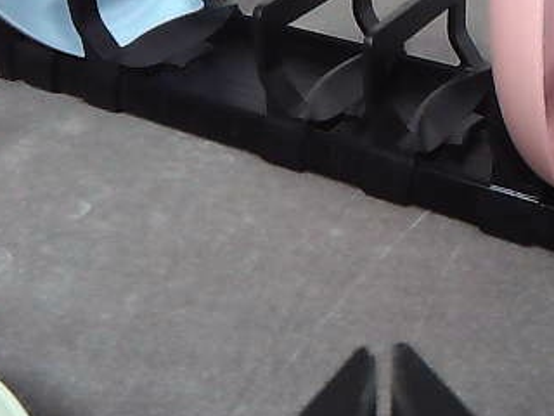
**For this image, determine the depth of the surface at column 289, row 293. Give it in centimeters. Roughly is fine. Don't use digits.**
thirty-two centimetres

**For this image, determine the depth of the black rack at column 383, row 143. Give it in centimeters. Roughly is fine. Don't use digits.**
thirty-six centimetres

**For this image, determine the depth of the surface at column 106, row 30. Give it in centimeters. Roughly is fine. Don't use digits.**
forty-four centimetres

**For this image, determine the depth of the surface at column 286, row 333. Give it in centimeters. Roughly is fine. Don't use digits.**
thirty centimetres

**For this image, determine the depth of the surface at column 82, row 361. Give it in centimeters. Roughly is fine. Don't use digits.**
twenty-nine centimetres

